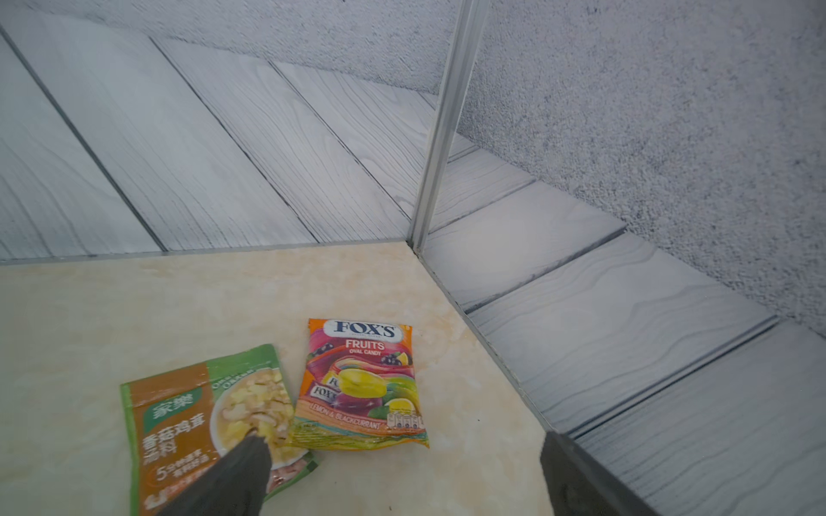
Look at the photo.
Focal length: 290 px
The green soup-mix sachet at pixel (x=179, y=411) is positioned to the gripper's left.
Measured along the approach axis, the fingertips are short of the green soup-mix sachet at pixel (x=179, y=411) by 110 mm.
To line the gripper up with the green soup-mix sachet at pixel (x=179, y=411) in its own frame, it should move 199 mm left and 123 mm down.
